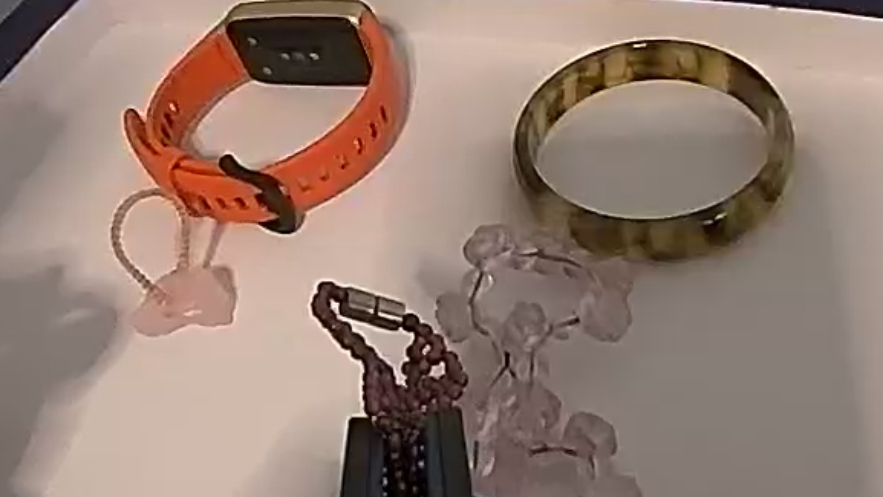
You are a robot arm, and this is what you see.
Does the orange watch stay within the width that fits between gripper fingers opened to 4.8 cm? no
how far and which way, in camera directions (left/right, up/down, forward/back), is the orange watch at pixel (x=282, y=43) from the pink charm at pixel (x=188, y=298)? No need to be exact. right: 2 cm, then up: 6 cm, then forward: 4 cm
